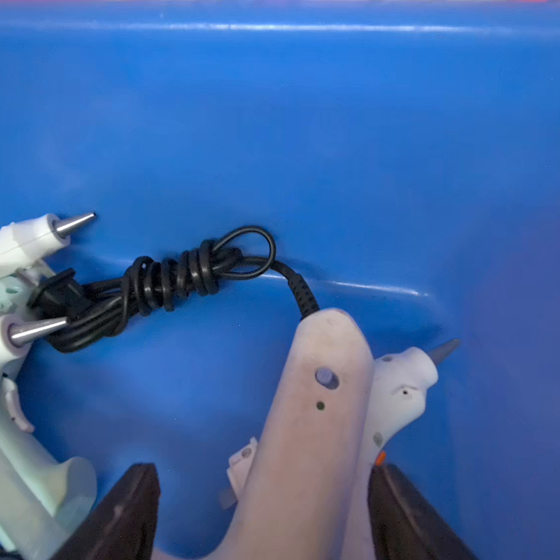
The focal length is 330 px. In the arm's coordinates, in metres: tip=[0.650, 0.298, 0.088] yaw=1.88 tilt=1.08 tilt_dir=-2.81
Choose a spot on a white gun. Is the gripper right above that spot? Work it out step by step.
White gun: at (303, 435)
Spot straight below the gripper: (273, 491)
Error right in the picture ≈ 0.011 m
Error up in the picture ≈ 0.016 m
Picture right, in the arm's axes = (cos(yaw), sin(yaw)) = (cos(1.88), sin(1.88)) = (-0.304, 0.953)
Picture up, in the arm's axes = (-sin(yaw), cos(yaw)) = (-0.953, -0.304)
Move = error right × picture right + error up × picture up = 0.011 × (-0.304, 0.953) + 0.016 × (-0.953, -0.304) = (-0.019, 0.006) m
Target = tip + move = (0.650, 0.298) + (-0.019, 0.006) = (0.631, 0.304) m
Distance to move = √((-0.019)² + 0.006²) = 0.01992 m
Lined up (within 0.02 m)? 0.01992 < 0.02, so yes
